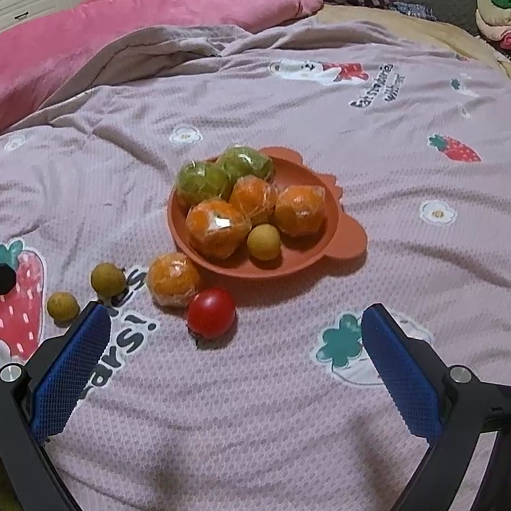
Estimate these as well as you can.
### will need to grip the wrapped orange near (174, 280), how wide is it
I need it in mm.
37 mm wide.

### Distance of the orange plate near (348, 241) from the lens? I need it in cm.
Depth: 21.1 cm.

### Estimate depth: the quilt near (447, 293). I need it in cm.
Roughly 19.1 cm from the viewpoint.

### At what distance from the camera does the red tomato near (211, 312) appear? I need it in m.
Looks like 0.186 m.

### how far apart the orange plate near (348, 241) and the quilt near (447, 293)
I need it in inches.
~3.5 in

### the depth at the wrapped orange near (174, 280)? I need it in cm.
I'd say 20.2 cm.

